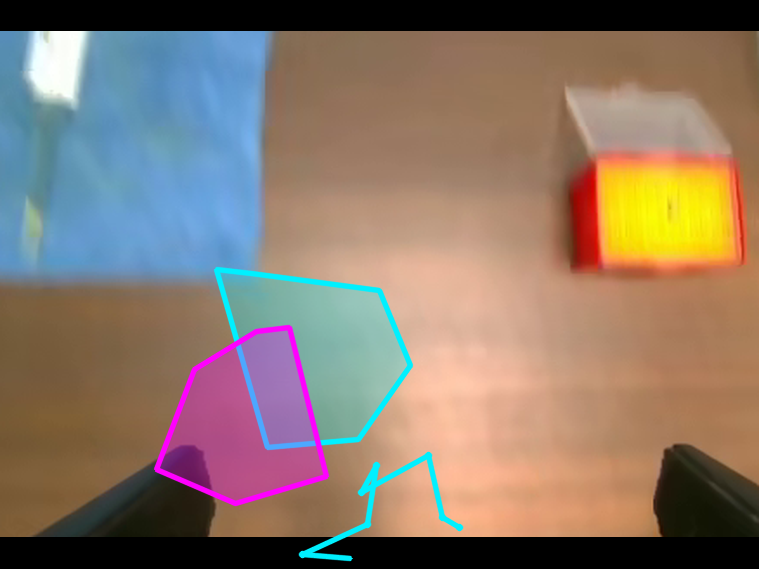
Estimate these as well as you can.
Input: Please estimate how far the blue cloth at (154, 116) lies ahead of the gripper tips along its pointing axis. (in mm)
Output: around 371 mm
